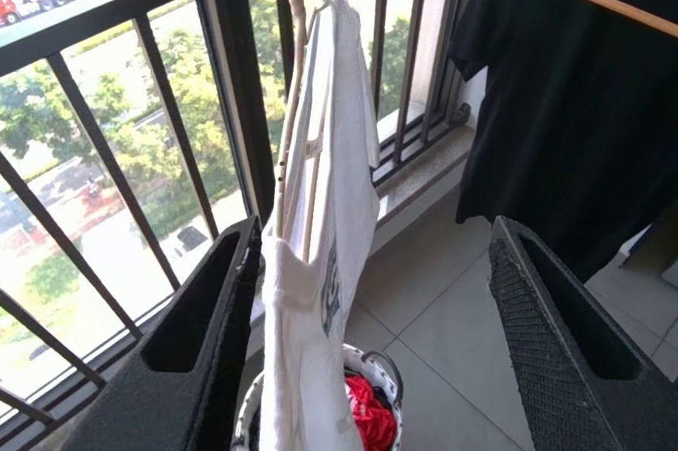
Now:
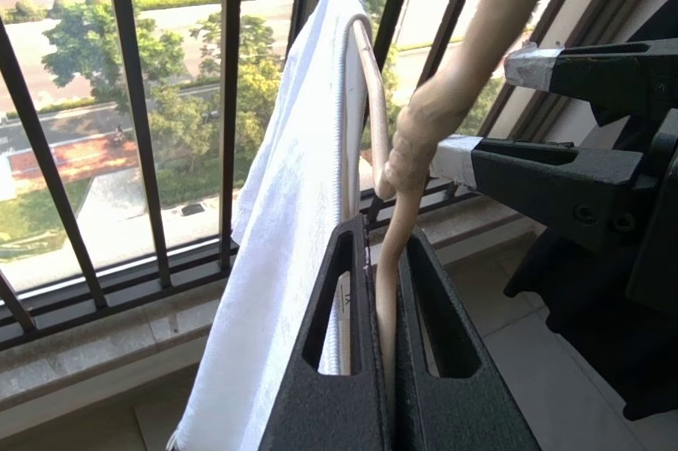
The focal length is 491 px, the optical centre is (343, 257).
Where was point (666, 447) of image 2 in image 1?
[645, 308]
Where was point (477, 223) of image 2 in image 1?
[428, 176]
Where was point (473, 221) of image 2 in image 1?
[424, 176]
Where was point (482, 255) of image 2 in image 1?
[441, 201]
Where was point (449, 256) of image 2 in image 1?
[413, 212]
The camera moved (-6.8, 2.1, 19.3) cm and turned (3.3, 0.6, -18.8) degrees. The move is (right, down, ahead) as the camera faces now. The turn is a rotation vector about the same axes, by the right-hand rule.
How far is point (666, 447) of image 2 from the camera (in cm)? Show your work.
Match in image 1: (645, 308)
Lens distortion: small
With the camera's turn undone = (645, 308) rotated by (-3.3, -0.6, 18.8) degrees = (605, 431)
Disparity in x = 605 - 666 = -61 px
Pixels from centre = 605 - 343 = 262 px
Depth = (focal length × move right - pixels from centre × move ahead) / disparity = (491 × (-6.8) - 262 × 19.3) / (-61) = (-3338.8 - 5056.6) / (-61) = -8395.4 / (-61) = 137.6 cm
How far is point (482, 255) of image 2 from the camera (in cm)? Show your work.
Match in image 1: (441, 201)
Lens distortion: small
With the camera's turn undone = (441, 201) rotated by (-3.3, -0.6, 18.8) degrees = (444, 263)
Disparity in x = 444 - 482 = -38 px
Pixels from centre = 444 - 343 = 101 px
Depth = (focal length × move right - pixels from centre × move ahead) / disparity = (491 × (-6.8) - 101 × 19.3) / (-38) = (-3338.8 - 1949.3) / (-38) = -5288.1 / (-38) = 139.2 cm
